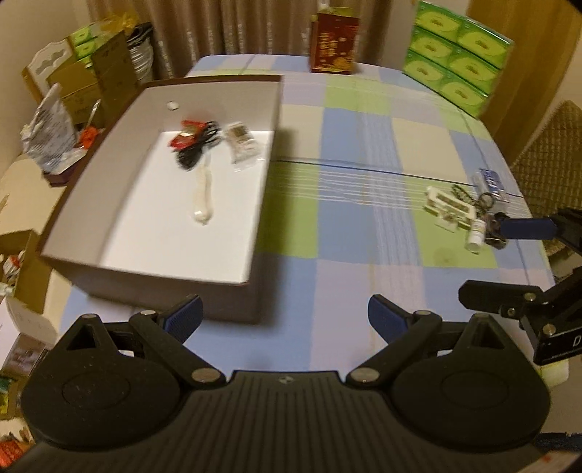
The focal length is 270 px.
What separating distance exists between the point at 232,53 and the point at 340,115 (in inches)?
51.10

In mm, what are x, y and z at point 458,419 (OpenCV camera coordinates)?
(37, 40, 39)

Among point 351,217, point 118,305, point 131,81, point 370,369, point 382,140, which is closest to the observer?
point 370,369

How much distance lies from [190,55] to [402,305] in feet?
5.924

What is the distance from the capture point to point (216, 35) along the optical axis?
1279 mm

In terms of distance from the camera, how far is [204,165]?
43.8 cm

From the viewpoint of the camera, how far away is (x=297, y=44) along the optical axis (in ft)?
4.580

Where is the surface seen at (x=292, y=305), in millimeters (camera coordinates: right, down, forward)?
(7, 90, 324)

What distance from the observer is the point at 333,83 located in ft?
1.996

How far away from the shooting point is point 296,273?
347 millimetres

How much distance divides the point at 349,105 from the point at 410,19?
0.835 meters

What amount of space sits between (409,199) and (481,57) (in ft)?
1.591

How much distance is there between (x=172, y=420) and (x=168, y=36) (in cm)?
192.9

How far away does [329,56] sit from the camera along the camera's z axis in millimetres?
591

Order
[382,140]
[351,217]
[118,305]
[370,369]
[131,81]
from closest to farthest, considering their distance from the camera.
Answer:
[370,369] < [118,305] < [351,217] < [382,140] < [131,81]

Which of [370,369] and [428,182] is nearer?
[370,369]

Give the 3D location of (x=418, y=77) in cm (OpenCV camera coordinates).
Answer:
(39.1, -45.7, 64.3)

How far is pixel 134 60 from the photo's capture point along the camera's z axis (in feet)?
3.734

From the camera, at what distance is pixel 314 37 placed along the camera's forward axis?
0.557 m

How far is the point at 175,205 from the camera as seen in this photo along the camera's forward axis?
1.287 ft

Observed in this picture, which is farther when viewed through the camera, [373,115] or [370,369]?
[373,115]

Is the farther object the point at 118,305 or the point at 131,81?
the point at 131,81

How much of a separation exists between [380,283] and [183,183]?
0.334m
